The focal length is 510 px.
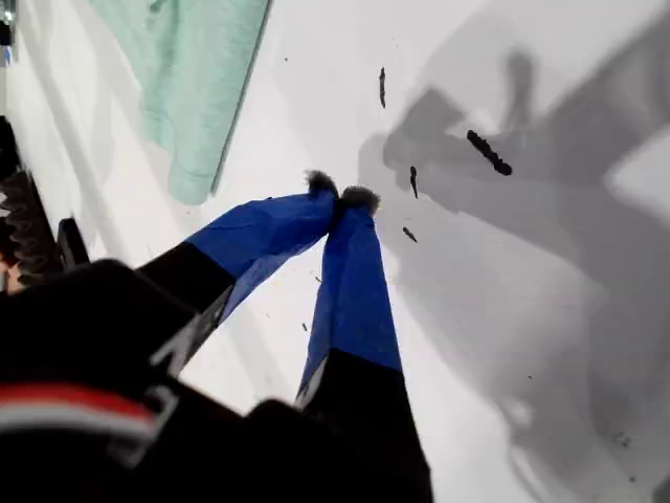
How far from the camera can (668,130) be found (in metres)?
0.115
